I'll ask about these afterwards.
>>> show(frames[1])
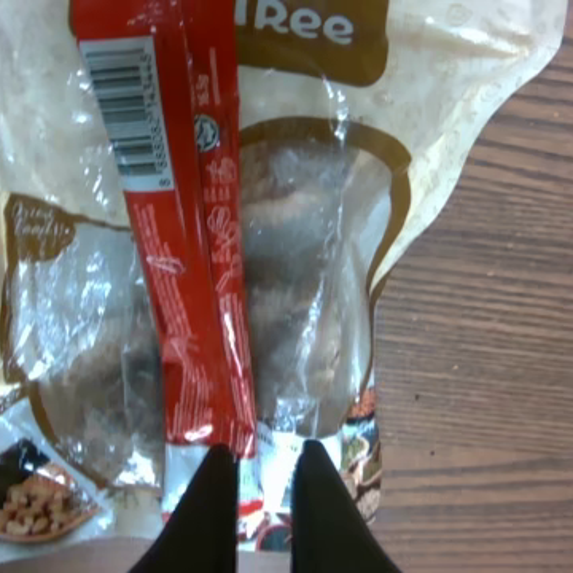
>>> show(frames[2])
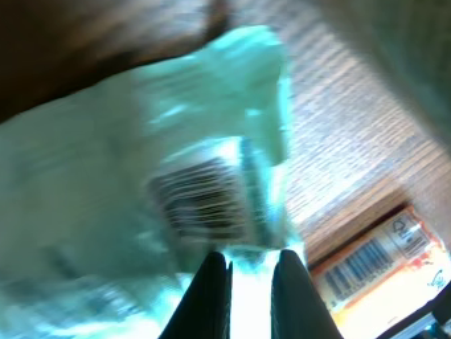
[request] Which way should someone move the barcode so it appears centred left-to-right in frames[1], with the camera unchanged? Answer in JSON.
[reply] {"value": "right"}
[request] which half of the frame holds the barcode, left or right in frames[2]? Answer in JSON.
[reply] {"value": "right"}
